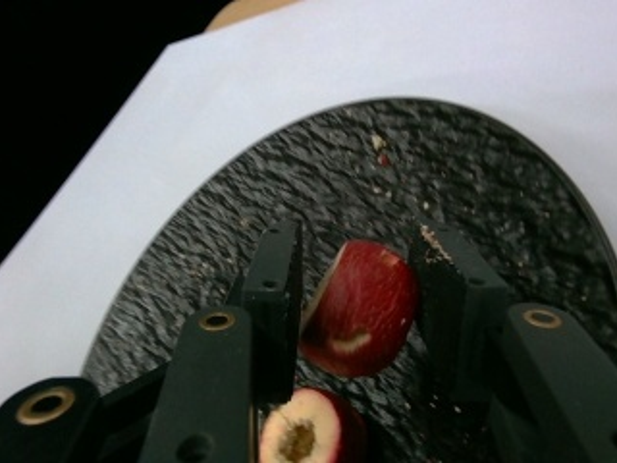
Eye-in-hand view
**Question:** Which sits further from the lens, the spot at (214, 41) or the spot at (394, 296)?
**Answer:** spot at (214, 41)

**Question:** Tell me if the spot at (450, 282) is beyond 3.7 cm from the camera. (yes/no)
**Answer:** yes

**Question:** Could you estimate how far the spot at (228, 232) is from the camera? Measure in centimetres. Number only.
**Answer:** 20.1

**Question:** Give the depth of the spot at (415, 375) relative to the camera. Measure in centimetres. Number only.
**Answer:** 11.6

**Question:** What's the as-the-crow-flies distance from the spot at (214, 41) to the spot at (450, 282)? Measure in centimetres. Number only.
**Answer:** 43.0

